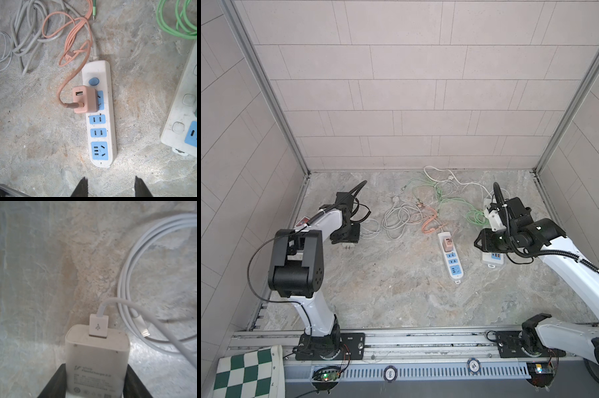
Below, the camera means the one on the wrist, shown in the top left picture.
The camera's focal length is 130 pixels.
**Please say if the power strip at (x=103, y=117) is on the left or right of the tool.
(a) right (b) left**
b

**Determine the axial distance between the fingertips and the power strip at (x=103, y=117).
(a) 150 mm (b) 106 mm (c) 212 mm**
a

